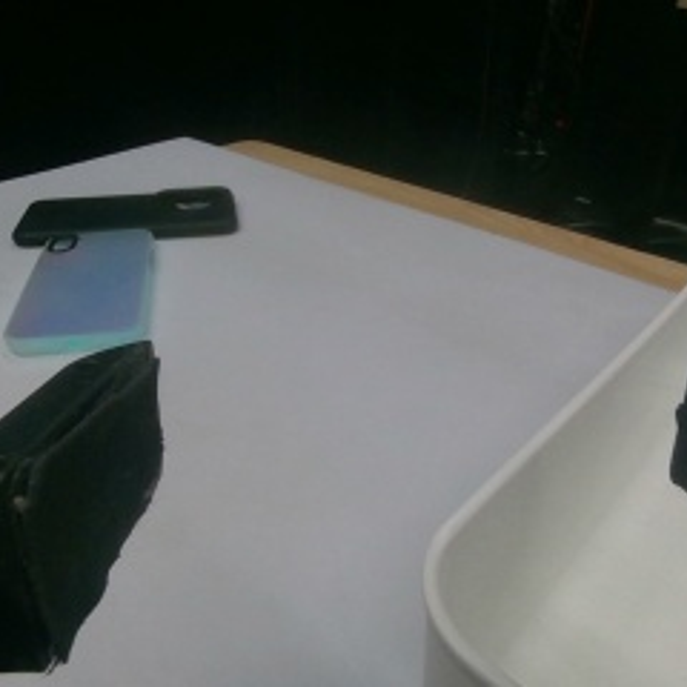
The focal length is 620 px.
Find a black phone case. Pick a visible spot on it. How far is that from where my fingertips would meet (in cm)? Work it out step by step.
Where the fingertips would meet: pixel (403, 378), depth ≈ 11.2 cm
Black phone case: pixel (121, 216), depth ≈ 48.1 cm
Forward = object depth - fingertip depth = 48.1 - 11.2 = 36.9 cm
Right of the fingertips ≈ -18.9 cm
Down from the fingertips ≈ -10.4 cm
Total distance = √(forward² + right² + down²) = √(36.9² + (-18.9)² + (-10.4)²) = 42.7 cm
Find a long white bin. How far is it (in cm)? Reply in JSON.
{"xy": [611, 516], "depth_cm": 24.6}
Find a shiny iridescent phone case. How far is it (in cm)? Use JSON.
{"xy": [90, 287], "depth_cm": 38.8}
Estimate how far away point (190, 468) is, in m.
0.27
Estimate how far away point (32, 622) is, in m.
0.07
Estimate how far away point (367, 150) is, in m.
1.64
